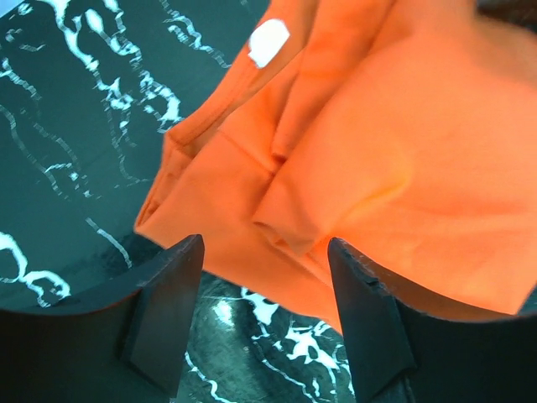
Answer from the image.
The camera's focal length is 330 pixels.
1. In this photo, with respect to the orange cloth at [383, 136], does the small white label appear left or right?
left
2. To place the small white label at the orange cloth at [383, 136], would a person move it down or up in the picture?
down
